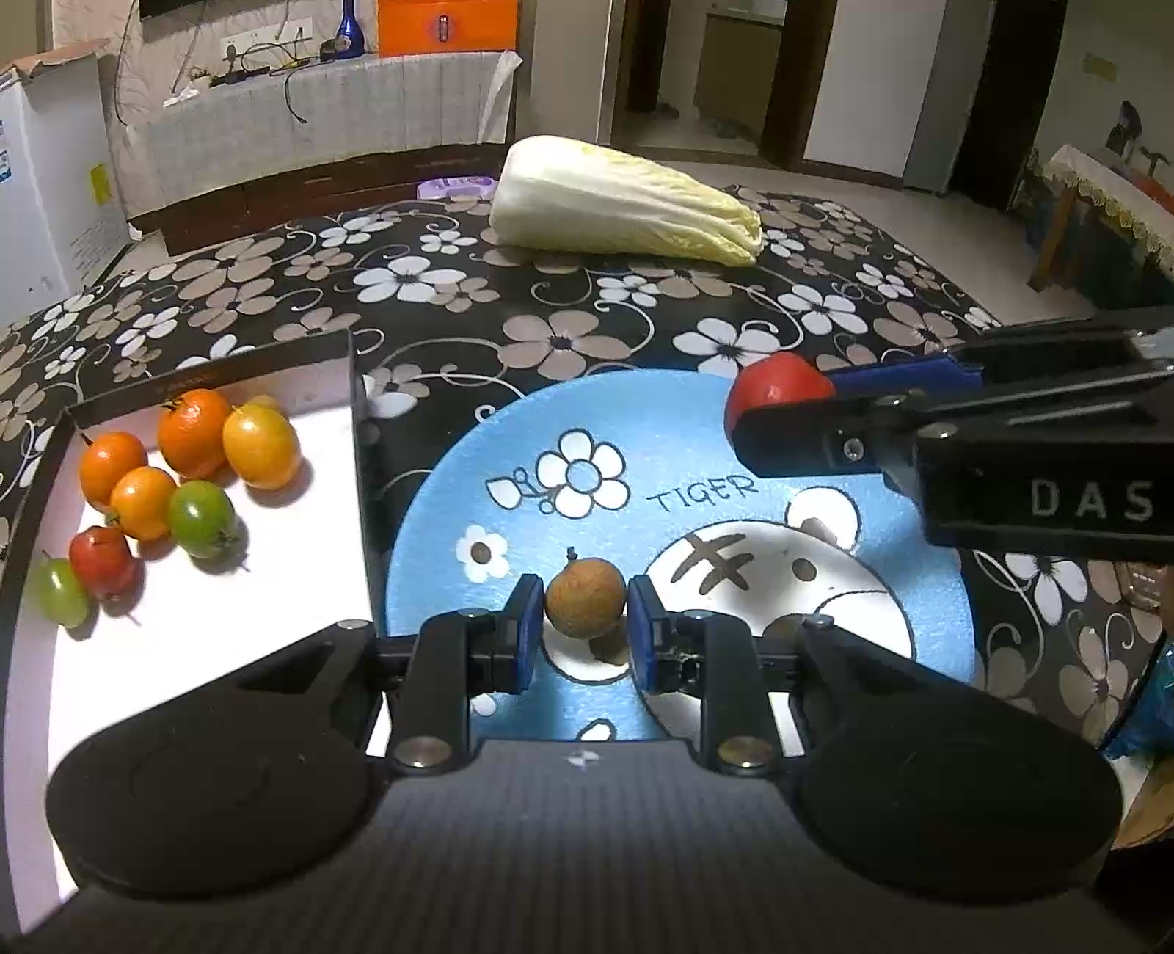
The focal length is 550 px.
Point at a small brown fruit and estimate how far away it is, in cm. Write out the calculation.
Location: (585, 597)
Edges: (567, 636), (605, 560)
Apparent size = √((605 - 567)² + (636 - 560)²) = 85 px
Real size ≈ 2.5 cm
Distance = focal length × real size / apparent size = 550 × 2.5 / 85 = 16.2 cm
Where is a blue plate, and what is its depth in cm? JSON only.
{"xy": [621, 468], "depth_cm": 23.4}
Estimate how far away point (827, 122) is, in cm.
213.5
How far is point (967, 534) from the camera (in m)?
0.074
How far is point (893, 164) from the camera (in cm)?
240.5
